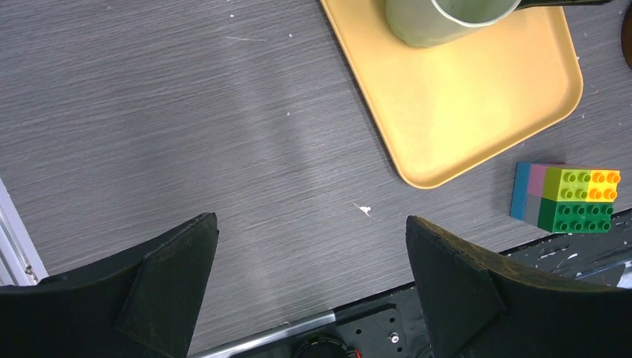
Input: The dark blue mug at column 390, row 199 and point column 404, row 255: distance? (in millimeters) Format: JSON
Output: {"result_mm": null}
